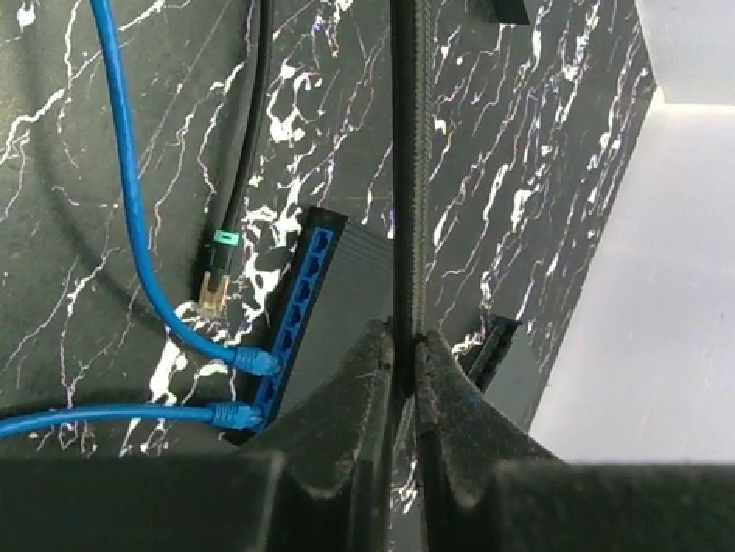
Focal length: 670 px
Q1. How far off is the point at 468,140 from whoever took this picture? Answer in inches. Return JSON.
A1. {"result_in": 19.8}

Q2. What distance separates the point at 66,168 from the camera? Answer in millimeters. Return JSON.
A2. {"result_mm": 271}

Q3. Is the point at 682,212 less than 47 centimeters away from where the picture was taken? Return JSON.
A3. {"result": false}

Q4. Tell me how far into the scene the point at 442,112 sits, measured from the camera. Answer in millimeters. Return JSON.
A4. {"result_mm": 466}

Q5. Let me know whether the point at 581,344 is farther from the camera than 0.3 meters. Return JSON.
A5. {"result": true}

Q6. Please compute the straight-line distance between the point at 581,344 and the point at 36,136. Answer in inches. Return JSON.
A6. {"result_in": 26.8}

